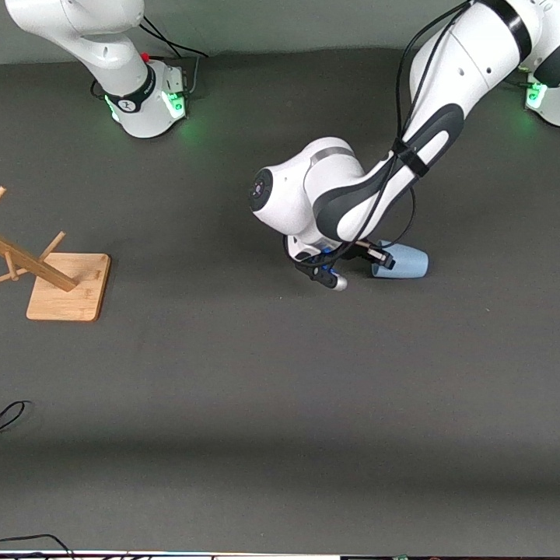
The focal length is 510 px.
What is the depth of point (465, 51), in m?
0.664
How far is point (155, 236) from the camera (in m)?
1.171
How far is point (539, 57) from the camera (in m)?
0.737
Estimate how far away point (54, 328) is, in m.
1.100
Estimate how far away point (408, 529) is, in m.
0.938
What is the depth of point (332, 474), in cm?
97.7
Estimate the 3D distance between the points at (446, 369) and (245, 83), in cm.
88.2
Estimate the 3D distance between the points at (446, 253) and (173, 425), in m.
0.680
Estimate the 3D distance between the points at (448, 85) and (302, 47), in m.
0.800
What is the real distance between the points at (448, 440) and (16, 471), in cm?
85.1
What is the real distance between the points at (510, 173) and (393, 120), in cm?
31.0
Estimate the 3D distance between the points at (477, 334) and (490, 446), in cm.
22.3
